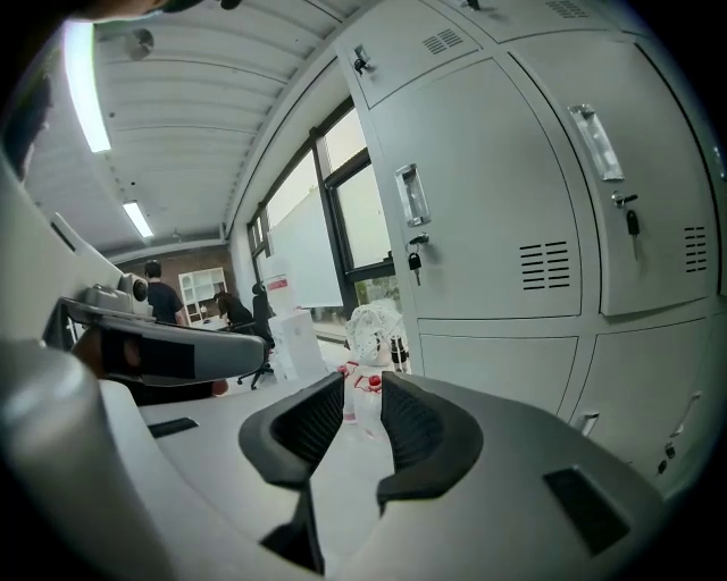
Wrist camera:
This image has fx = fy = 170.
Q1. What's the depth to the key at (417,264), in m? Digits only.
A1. 0.258

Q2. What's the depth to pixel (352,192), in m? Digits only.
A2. 1.267

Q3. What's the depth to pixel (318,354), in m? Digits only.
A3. 1.383

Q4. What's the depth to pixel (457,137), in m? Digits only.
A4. 0.191

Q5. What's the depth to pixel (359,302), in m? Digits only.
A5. 1.526

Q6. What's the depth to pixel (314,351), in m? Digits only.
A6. 1.362

